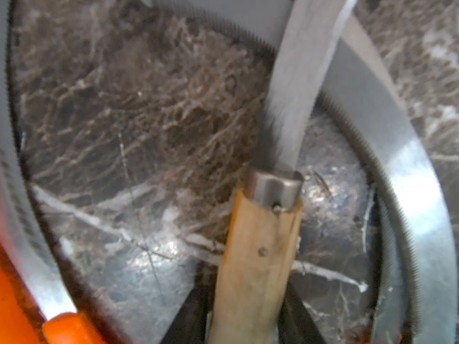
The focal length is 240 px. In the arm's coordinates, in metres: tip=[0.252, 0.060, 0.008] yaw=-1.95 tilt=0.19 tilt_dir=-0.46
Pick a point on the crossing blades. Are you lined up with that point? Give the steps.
Crossing blades: at (394, 156)
Where the gripper would land: (244, 297)
Error right in the image ≈ 0.045 m
Error up in the image ≈ 0.057 m
Image right, in the arm's axes = (cos(yaw), sin(yaw)) = (cos(-1.95), sin(-1.95)) = (-0.370, -0.929)
Image up, in the arm's axes = (-sin(yaw), cos(yaw)) = (0.929, -0.370)
Move = error right × image right + error up × image up = 0.045 × (-0.370, -0.929) + 0.057 × (0.929, -0.370) = (0.036, -0.063) m
Target = tip + move = (0.252, 0.060) + (0.036, -0.063) = (0.288, -0.003) m
Distance to move = √(0.036² + (-0.063)²) = 0.073 m
Lined up (within 0.02 m)? 0.073 ≥ 0.02, so no
